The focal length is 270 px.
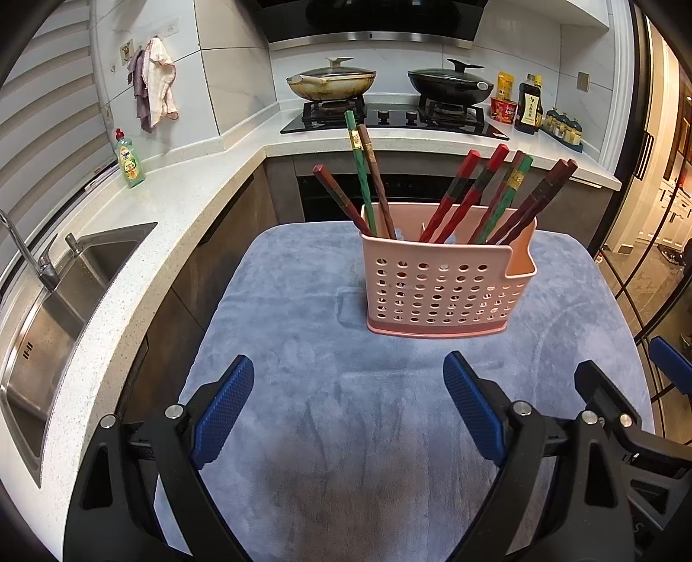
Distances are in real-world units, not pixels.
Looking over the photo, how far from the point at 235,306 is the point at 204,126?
0.644 m

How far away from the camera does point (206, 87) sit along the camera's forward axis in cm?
54.4

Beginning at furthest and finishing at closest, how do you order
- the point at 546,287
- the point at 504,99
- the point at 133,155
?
the point at 504,99
the point at 133,155
the point at 546,287

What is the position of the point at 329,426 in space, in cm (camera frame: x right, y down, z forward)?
(-1.8, 15.3, 24.9)

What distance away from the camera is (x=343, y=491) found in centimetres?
19.9

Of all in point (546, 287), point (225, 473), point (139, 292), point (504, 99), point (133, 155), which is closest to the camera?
point (225, 473)

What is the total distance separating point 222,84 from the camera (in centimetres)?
61.0

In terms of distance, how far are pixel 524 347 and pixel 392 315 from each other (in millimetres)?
183

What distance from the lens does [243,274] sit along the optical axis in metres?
0.419

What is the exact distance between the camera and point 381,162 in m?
0.720

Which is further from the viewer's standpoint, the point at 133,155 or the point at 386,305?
the point at 133,155

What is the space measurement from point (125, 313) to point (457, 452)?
17.93 inches

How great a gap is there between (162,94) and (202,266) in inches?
23.54

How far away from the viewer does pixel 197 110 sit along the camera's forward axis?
0.596 metres

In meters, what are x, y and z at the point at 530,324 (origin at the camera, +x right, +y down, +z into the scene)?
(0.252, 0.061, 0.299)

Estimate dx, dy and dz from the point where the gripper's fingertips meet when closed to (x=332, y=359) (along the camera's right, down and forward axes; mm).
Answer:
(-16, 58, 173)

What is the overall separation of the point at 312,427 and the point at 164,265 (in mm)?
328

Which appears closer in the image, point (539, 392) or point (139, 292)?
point (539, 392)

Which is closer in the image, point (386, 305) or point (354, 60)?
point (386, 305)

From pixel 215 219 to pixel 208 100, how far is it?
440mm

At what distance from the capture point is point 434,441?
225mm

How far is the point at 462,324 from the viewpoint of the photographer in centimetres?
28.9

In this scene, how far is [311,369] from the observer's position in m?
0.296

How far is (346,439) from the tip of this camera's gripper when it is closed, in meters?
0.167

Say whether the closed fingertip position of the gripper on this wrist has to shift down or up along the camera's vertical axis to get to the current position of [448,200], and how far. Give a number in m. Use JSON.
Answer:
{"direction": "up", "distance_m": 0.092}

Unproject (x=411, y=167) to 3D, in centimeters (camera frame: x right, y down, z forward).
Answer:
(19.2, -33.4, 72.1)

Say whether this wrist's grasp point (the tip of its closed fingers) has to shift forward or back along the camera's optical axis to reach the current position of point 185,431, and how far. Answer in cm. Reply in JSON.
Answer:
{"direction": "back", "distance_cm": 6.7}
